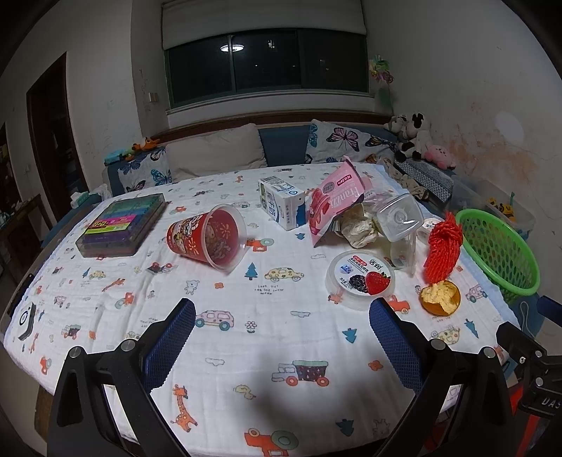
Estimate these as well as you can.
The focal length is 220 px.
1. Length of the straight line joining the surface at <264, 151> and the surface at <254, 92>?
approximately 35.6 inches
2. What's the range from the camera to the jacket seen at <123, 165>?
not found
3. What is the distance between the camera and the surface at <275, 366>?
approximately 7.3 inches
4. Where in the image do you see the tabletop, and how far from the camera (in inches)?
<246, 352>, 7.9 inches
